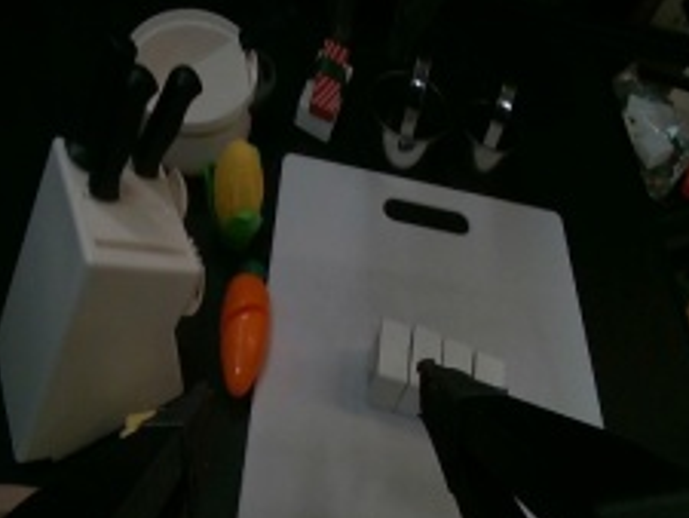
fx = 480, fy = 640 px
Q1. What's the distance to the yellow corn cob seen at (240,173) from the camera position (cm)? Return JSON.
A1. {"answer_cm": 35.7}

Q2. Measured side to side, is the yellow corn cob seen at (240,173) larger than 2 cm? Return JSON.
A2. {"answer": true}

